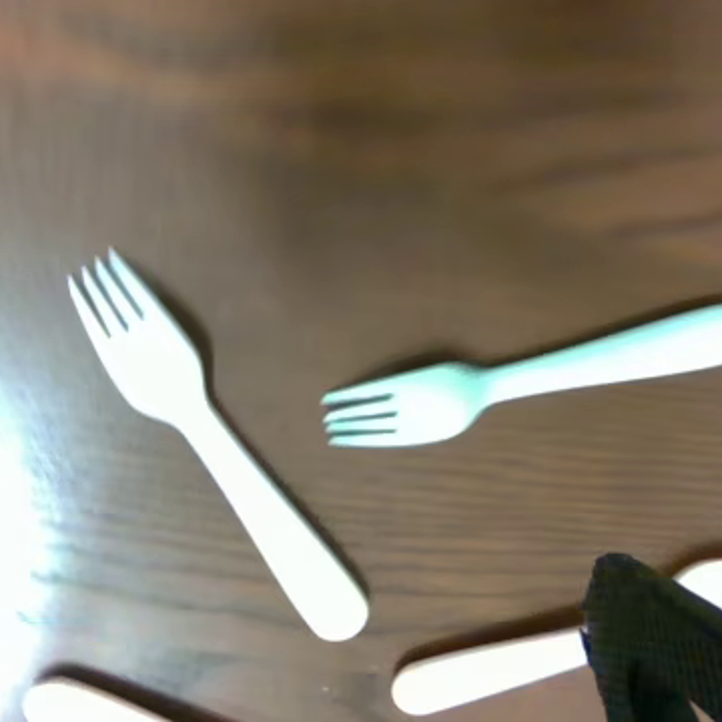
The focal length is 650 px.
Forward distance along the approach axis, fingertips to the fork at 141,343? Answer: Approx. 4.8 inches.
What's the left-right separation from the fingertips to the fork at 141,343? Answer: Left by 1.8 inches.
